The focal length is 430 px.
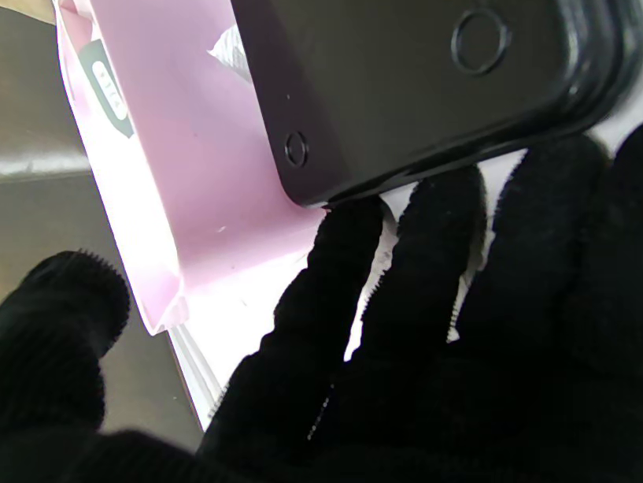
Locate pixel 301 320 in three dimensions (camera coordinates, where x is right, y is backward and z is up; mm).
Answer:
(-6, -132, -24)

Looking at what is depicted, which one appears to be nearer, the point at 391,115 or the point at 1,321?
the point at 1,321

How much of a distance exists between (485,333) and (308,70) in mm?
98

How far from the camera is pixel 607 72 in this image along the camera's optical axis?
83 mm

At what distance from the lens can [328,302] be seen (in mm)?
135

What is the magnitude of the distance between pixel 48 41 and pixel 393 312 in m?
0.613

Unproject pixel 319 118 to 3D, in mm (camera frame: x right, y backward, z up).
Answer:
(0, -145, 42)

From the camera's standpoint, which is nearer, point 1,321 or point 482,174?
point 1,321

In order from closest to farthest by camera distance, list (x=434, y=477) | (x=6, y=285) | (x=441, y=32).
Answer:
(x=434, y=477)
(x=441, y=32)
(x=6, y=285)

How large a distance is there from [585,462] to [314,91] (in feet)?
0.401

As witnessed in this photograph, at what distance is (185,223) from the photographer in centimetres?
13.6

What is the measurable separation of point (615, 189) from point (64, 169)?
529mm

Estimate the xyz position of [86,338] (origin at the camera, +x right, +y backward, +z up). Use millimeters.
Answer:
(-52, -97, -21)

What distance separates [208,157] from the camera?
0.147 metres

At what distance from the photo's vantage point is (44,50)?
527mm

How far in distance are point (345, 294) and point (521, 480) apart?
7.4 cm

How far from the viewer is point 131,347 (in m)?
0.445

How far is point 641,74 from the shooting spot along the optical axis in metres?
0.083

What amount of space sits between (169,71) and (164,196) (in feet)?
0.161

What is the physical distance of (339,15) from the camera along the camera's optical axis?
0.124m

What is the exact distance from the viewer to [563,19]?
82 millimetres

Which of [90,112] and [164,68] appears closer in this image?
[164,68]

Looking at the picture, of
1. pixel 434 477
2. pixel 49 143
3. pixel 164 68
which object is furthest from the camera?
pixel 49 143
